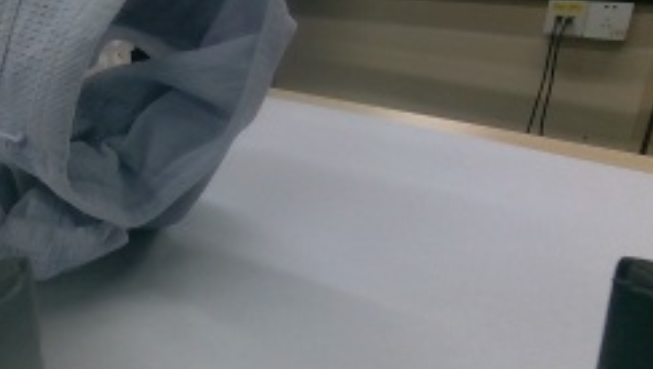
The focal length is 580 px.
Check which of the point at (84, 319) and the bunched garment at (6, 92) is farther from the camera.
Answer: It would be the point at (84, 319).
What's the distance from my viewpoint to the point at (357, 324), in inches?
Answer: It's about 9.7 inches away.
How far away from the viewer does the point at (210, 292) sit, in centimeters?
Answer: That's 26.5 centimeters.
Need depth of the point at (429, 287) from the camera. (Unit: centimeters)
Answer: Around 27.7 centimeters.
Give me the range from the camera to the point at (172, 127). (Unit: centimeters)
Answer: Estimated at 24.4 centimeters.
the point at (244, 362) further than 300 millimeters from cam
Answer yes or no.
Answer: no
